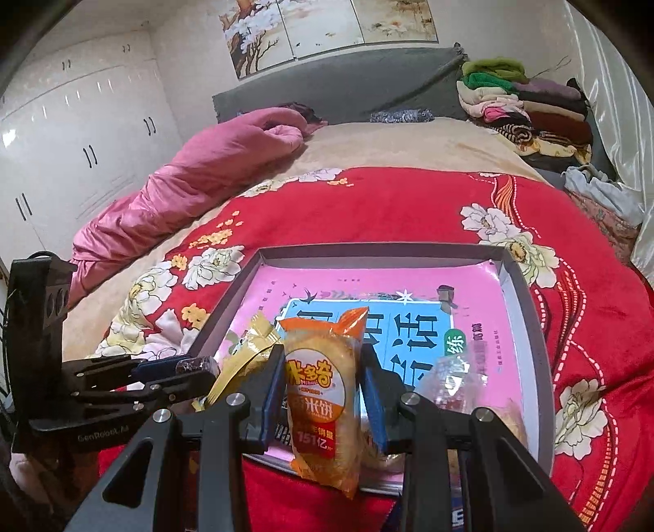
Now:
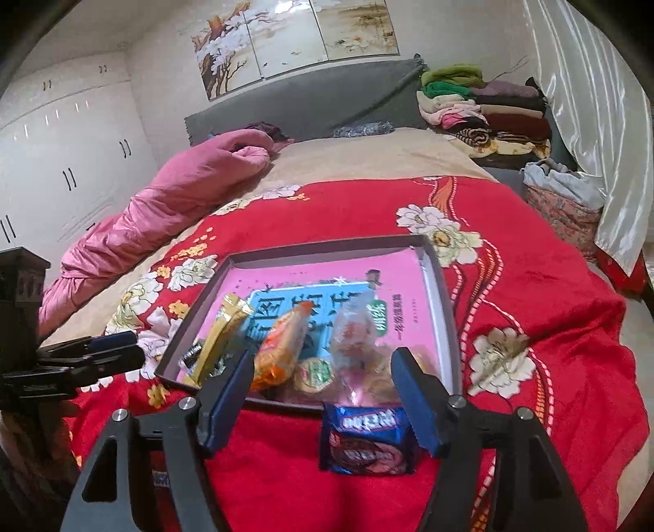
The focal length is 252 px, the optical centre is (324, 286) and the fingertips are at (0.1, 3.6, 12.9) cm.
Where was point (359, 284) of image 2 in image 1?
[428, 304]
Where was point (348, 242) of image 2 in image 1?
[412, 247]
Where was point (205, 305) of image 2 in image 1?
[228, 313]
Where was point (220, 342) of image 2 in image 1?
[241, 375]
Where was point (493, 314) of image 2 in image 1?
[582, 361]
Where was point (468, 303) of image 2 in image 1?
[557, 344]
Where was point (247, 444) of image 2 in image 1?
[280, 509]
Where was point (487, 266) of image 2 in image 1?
[570, 295]
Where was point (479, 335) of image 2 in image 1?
[566, 386]
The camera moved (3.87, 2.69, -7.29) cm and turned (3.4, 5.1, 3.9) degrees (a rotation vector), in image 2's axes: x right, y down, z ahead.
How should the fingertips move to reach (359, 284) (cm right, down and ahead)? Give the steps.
Match in image 1: (428, 304)
Lens distortion: too large to triangulate
Estimated depth: about 30.6 cm
Right of the camera = (x - centre x) * depth / focal length = (359 - 324) * 30.6 / 252 = 4.2 cm
Down from the camera = (y - centre y) * depth / focal length = (284 - 286) * 30.6 / 252 = -0.2 cm
From the fingertips = (right, down, depth) - fingertips = (4.2, -0.2, 30.6) - (0.1, 3.6, 12.9) = (4.1, -3.8, 17.7) cm
Between the fingers? no
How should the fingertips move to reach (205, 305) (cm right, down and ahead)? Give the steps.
Match in image 1: (228, 313)
Lens distortion: small
With the camera's turn undone = (228, 313) rotated by (-3.4, -5.1, -3.9) degrees = (203, 337)
Disparity in y = 337 - 305 = 32 px
Pixels from centre = 337 - 286 = 51 px
Depth = (focal length * move down - pixels from centre * move ahead) / disparity = (252 * 2.69 - 51 * (-7.29)) / 32 = (677.88 - (-371.79)) / 32 = 1049.67 / 32 = 32.8 cm
Right of the camera: about -16.8 cm
Down from the camera: about 2.6 cm
From the fingertips = (right, down, depth) - fingertips = (-16.8, 2.6, 32.8) - (0.1, 3.6, 12.9) = (-16.9, -1.0, 19.9) cm
Between the fingers? no
